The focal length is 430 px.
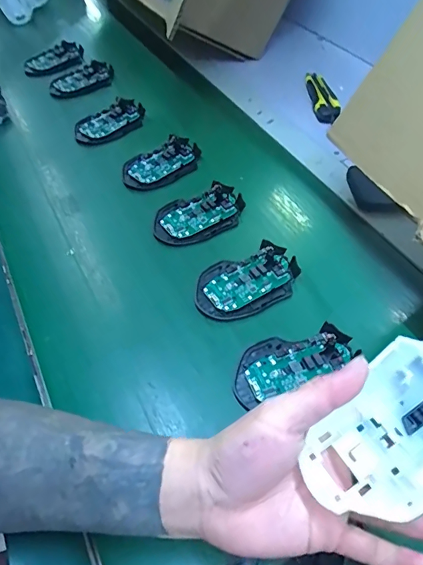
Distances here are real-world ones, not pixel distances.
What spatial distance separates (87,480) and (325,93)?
2.205 ft

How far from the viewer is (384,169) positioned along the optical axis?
1.269 feet

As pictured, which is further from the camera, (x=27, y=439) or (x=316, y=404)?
(x=27, y=439)

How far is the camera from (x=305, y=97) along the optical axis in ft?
2.323

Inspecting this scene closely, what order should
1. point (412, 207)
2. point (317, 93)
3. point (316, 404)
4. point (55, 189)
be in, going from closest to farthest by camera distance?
point (316, 404)
point (412, 207)
point (55, 189)
point (317, 93)

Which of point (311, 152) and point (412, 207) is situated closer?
point (412, 207)

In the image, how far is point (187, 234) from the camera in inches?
19.66

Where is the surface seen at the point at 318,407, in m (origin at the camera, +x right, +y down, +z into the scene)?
(0.057, 0.066, 0.228)

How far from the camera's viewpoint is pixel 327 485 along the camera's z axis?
0.234 meters

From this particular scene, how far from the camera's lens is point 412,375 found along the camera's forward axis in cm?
25.4

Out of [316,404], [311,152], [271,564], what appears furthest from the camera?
[311,152]

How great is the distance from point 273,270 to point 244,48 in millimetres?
532

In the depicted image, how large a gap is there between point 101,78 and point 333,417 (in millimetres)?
716

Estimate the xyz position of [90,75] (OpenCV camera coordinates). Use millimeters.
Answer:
(-210, -357, 741)

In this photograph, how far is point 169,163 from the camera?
0.581m

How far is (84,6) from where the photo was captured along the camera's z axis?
1.144m

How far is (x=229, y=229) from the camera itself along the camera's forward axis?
508 millimetres

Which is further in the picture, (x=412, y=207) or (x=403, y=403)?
(x=412, y=207)

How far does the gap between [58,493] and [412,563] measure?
20.2 cm

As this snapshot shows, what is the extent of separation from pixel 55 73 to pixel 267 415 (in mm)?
743

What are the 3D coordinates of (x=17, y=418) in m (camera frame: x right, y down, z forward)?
(-0.130, 0.091, 0.286)

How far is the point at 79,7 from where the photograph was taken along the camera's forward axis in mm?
1124

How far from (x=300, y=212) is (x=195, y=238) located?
138 millimetres
